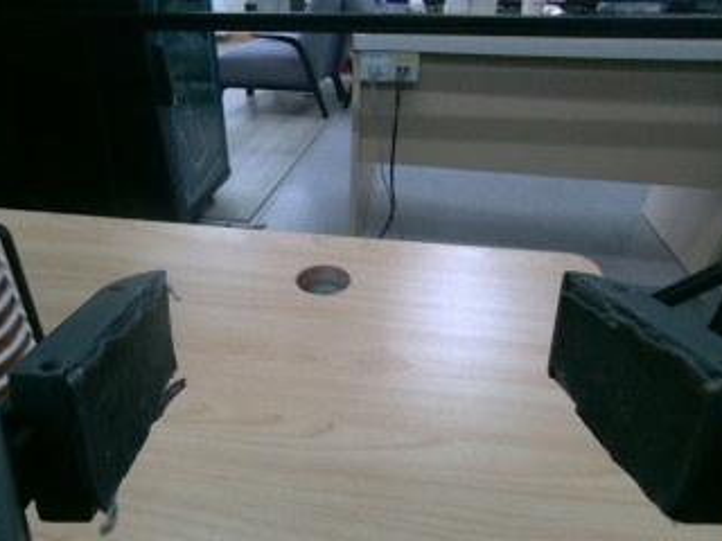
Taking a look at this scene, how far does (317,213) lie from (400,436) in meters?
1.882

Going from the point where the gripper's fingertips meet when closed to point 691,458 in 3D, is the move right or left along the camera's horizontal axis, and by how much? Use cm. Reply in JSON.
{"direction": "right", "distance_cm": 4.5}

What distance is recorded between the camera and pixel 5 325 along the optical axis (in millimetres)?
262

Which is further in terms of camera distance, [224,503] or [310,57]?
[310,57]

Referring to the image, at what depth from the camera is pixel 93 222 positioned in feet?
1.744

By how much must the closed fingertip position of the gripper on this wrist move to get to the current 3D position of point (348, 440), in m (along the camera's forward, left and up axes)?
(0.181, 0.008, -0.096)

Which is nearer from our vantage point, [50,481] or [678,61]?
[50,481]

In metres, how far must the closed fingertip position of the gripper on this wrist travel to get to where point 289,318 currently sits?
0.288

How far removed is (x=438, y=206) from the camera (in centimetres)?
221.7

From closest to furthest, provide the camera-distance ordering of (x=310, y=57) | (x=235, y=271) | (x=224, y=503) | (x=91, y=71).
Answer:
(x=224, y=503), (x=235, y=271), (x=91, y=71), (x=310, y=57)

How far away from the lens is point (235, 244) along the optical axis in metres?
0.496

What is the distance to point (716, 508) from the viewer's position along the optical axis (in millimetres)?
72

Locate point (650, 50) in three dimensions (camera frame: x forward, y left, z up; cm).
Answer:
(137.5, -77.4, 59.1)

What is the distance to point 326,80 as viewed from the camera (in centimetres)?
379.6

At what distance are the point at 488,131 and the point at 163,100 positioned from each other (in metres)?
1.015

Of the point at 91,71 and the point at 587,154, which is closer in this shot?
the point at 91,71

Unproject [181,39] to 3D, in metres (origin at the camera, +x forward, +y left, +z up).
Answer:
(1.679, 0.635, 0.818)

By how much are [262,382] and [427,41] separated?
1.353 m

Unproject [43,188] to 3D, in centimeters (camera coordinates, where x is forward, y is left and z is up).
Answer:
(145.7, 99.6, 25.9)

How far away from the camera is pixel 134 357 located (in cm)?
7.8

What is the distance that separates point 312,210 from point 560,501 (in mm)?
1947

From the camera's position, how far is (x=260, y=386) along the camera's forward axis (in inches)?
12.88

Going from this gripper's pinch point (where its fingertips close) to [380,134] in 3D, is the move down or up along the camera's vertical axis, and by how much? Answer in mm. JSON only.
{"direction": "up", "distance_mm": 448}

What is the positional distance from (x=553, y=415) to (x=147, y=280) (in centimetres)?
29.4

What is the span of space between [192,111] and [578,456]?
186.9 cm

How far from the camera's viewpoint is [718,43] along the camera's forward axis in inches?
52.72

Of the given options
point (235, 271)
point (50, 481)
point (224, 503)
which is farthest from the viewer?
point (235, 271)
